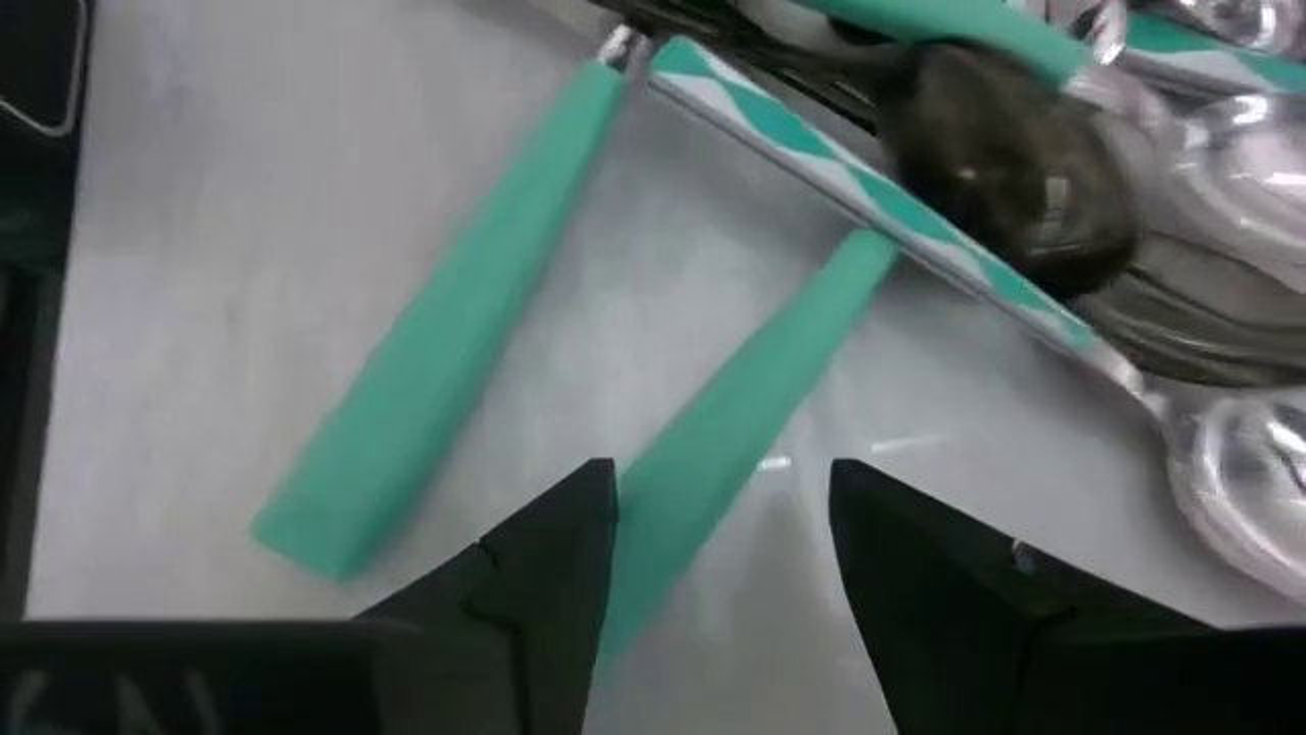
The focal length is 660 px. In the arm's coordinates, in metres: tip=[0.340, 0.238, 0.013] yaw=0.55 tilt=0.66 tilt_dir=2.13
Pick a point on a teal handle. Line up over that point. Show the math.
Teal handle: at (737, 442)
Where the gripper would land: (718, 485)
Offset right in the image ~ 0.004 m
Offset up in the image ~ 0.008 m
Image right, in the arm's axes = (cos(yaw), sin(yaw)) = (cos(0.55), sin(0.55)) = (0.853, 0.523)
Image up, in the arm's axes = (-sin(yaw), cos(yaw)) = (-0.523, 0.853)
Move = offset right * image right + offset up * image up = 0.004 * (0.853, 0.523) + 0.008 * (-0.523, 0.853) = (-0.001, 0.009) m
New position = tip + move = (0.340, 0.238) + (-0.001, 0.009) = (0.339, 0.247) m
Distance to move = sqrt((-0.001)**2 + 0.009**2) = 0.009 m
Lined up already (within 0.02 m)? 0.009 < 0.02, so yes
